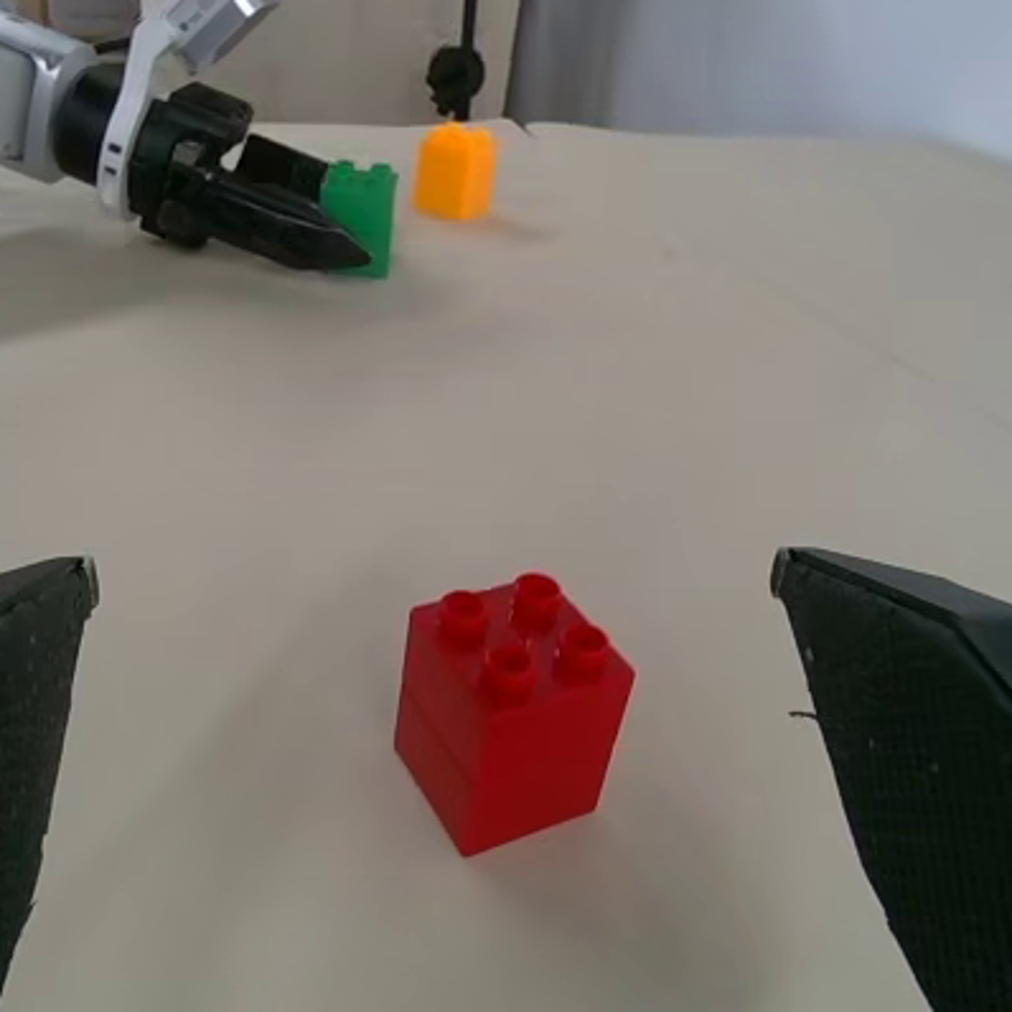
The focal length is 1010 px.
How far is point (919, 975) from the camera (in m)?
0.077
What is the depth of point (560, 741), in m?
0.183
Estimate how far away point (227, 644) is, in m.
0.237
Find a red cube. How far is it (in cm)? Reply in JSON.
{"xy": [512, 713], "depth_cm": 17.3}
